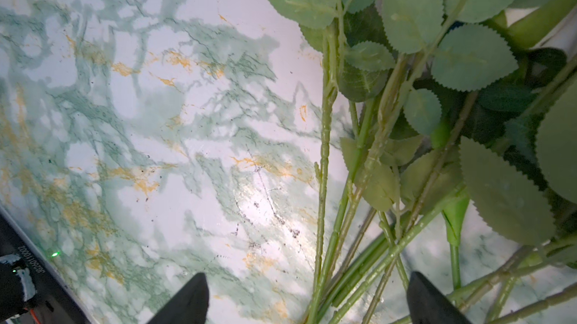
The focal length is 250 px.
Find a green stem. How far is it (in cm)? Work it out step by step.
Location: (453, 247)
Edge pixels: (454, 244), (457, 288)
Size in the image = √((457 - 454)² + (288 - 244)²) = 44 px
Physical size ≈ 3.0 cm
Distance from the camera = focal length × physical size / size in the image = 250 × 3.0 / 44 = 17.0 cm
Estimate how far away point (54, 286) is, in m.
0.283
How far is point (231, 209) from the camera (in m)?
0.221
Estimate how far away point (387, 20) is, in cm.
13.1
